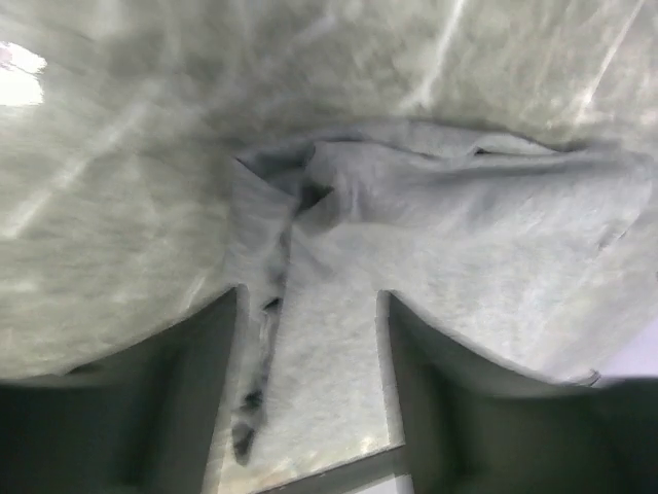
Q1. Do we move right or left to line up with the grey cloth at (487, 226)?
A1. right

Q2. From the fingertips, how far forward (along the gripper axis) is the grey cloth, in cm?
A2. around 5.3 centimeters

